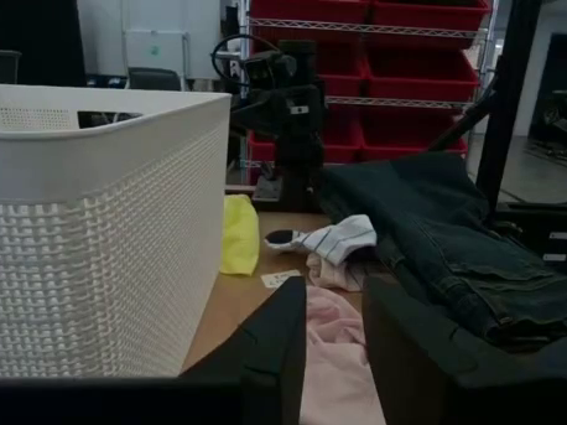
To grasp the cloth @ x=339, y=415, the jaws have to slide right.
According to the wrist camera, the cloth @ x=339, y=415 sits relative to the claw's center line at 17.6 centimeters down.
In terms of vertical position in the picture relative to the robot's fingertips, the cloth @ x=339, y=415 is further down.
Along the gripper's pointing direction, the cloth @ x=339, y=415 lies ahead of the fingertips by 13.3 centimeters.
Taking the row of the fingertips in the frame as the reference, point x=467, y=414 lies below it.
